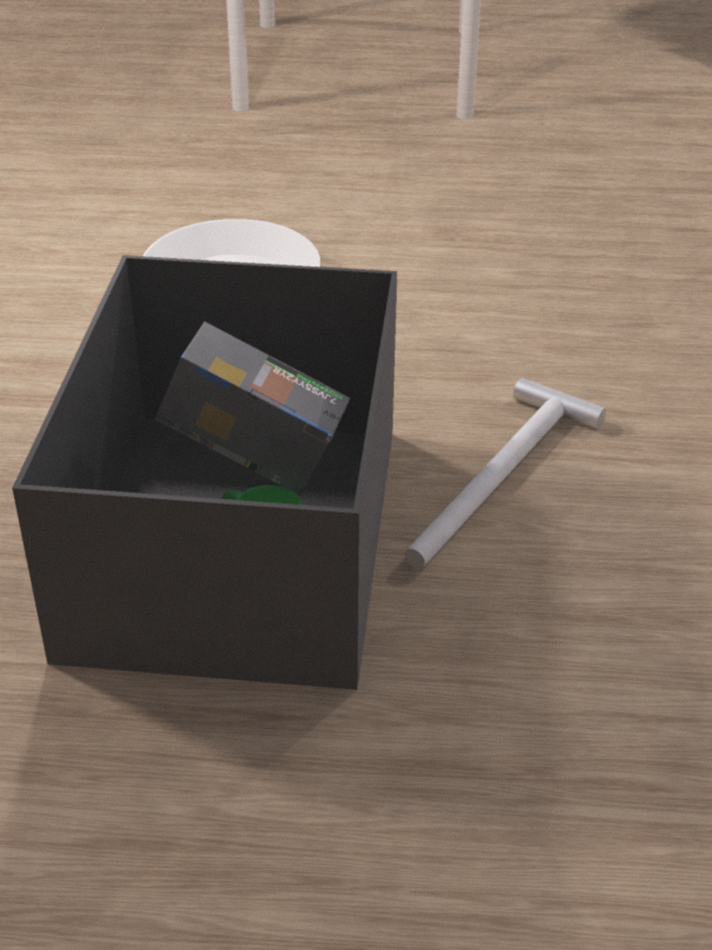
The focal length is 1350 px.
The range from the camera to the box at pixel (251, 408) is 1.32 meters.
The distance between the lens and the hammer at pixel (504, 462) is 1.50 meters.
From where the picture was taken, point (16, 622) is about 1.34 meters away.
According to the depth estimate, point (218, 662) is 1.27 meters from the camera.
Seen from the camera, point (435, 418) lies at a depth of 1.61 meters.
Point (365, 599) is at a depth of 1.30 meters.
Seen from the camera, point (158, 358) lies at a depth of 1.54 meters.
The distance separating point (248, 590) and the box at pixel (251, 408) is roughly 0.20 meters.
